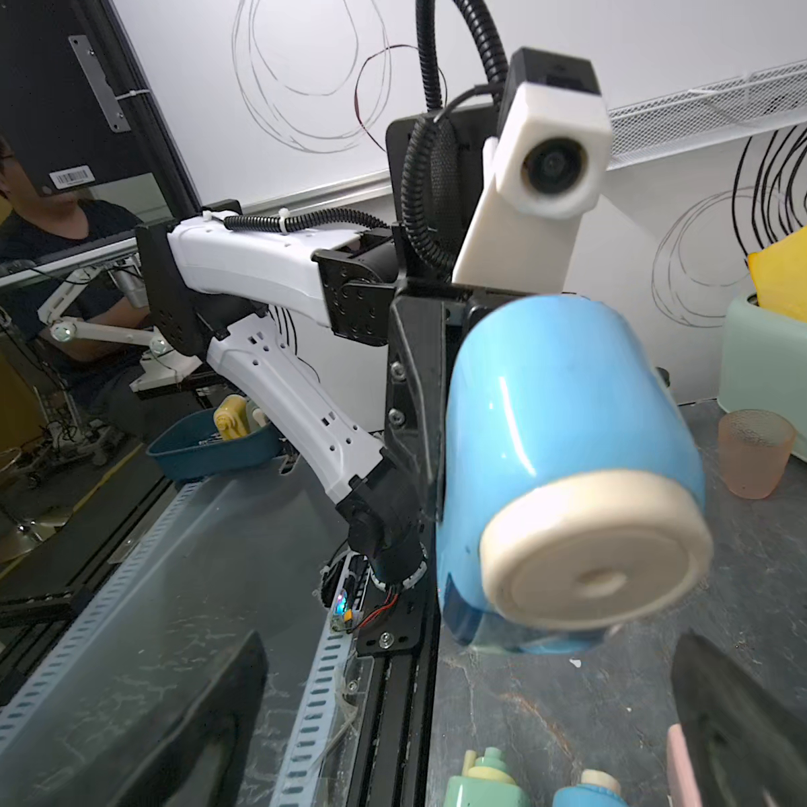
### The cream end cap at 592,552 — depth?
Approx. 8.9cm

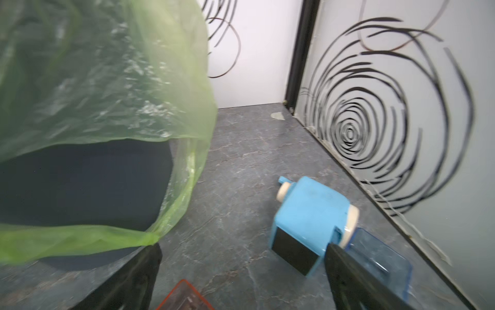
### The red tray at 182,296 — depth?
Approx. 16.3cm

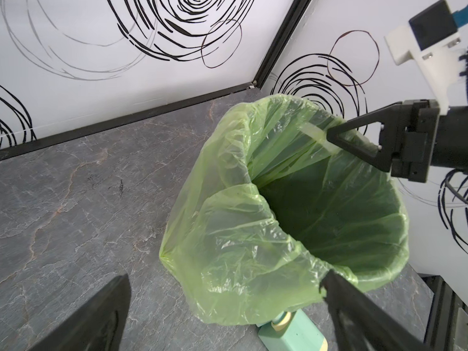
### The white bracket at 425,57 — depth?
Approx. 19.3cm

